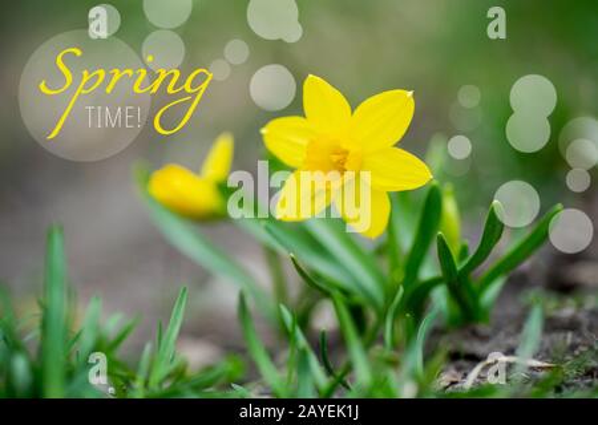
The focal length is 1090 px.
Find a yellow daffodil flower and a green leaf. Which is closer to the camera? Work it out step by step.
Yellow daffodil flower: at (346, 153), depth ~ 41.1 cm
Green leaf: at (53, 318), depth ~ 35.4 cm
Depths: 35.4 < 41.1
Answer: green leaf
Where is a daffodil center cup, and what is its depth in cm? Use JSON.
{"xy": [331, 157], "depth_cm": 41.2}
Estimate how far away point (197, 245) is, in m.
0.528
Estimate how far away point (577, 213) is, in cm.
59.1
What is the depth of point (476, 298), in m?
0.449
